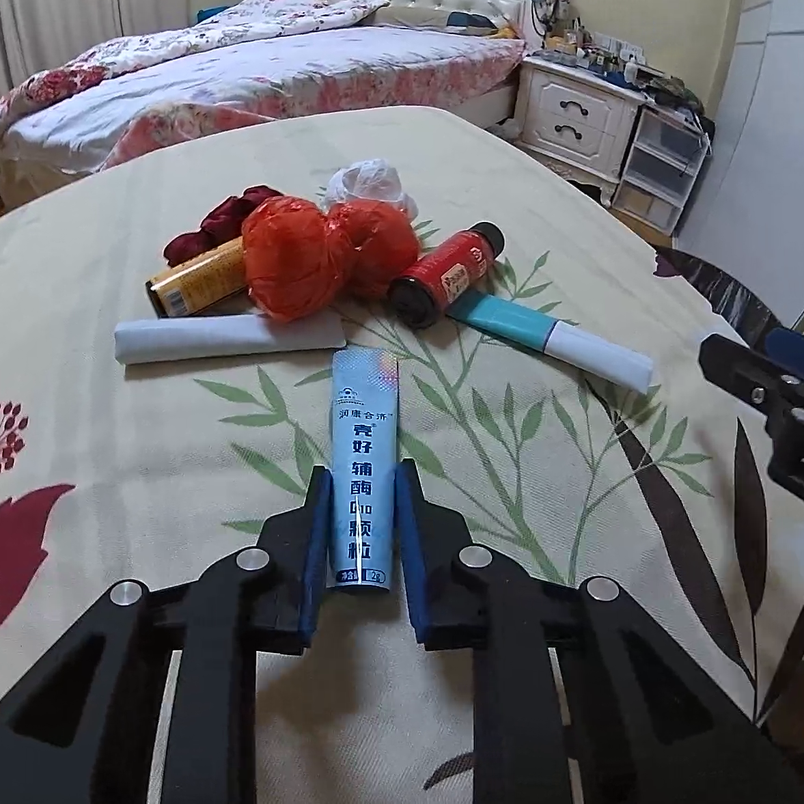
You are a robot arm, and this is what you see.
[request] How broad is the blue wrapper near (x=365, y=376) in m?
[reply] 0.018 m or so.
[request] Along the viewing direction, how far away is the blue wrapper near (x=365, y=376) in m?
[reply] Somewhere near 0.145 m.
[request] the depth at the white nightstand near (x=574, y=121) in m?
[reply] About 1.343 m.
